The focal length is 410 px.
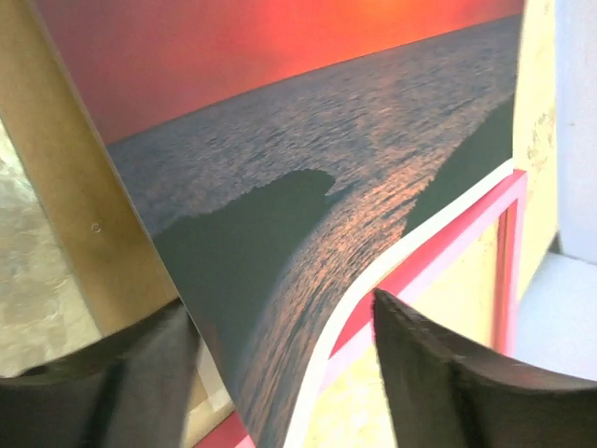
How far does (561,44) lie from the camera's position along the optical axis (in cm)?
43.8

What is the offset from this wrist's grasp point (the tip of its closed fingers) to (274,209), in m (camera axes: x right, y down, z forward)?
(-0.009, -0.036, 0.064)

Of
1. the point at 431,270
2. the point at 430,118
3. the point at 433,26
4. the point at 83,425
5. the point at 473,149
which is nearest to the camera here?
the point at 83,425

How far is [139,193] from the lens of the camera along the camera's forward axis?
0.16 metres

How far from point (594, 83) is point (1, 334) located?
1.862 ft

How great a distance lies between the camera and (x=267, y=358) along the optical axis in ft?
0.75

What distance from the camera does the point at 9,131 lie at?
0.13 metres

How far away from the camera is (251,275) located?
8.26 inches

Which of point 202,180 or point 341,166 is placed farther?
point 341,166

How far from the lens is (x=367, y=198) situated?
0.866 feet

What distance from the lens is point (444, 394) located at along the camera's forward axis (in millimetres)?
79

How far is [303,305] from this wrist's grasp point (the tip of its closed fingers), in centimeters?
9.8

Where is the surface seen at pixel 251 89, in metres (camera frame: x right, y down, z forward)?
(-0.022, -0.061, 0.185)

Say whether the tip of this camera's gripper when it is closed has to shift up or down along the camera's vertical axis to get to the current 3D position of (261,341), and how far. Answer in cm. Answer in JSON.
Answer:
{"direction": "down", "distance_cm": 3.7}

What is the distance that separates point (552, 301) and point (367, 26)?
0.59m

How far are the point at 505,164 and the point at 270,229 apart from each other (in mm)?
297

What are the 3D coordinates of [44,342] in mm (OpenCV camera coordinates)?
(-99, 46, 154)

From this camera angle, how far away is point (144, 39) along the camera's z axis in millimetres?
148

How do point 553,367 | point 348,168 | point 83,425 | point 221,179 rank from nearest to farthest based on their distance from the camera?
point 83,425, point 221,179, point 348,168, point 553,367

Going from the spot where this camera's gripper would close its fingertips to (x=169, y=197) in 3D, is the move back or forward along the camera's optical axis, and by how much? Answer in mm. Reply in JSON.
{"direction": "forward", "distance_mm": 22}

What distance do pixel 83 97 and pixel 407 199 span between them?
22.3cm

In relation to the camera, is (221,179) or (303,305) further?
(303,305)

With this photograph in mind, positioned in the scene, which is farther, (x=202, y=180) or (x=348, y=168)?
(x=348, y=168)

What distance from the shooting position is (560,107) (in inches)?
19.28

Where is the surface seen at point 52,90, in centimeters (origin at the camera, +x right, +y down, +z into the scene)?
(-8.3, -4.5, 13.5)

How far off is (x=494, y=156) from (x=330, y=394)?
26.3cm

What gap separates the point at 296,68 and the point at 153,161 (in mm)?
86
